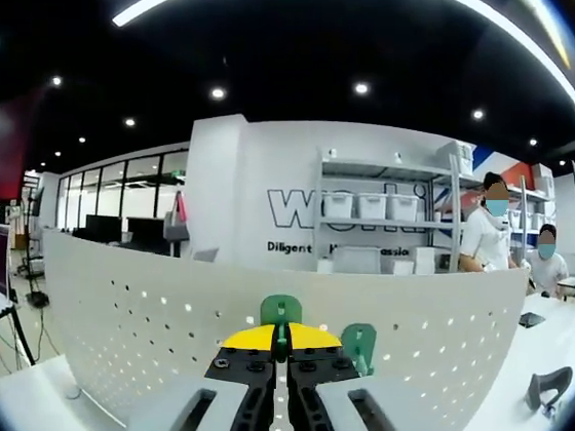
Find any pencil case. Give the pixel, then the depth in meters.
Pencil case not found.
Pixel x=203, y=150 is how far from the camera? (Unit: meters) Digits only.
2.5
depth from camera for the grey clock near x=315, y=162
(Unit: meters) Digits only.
Not visible.
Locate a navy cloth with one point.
Navy cloth not visible.
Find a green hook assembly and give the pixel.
x=281, y=308
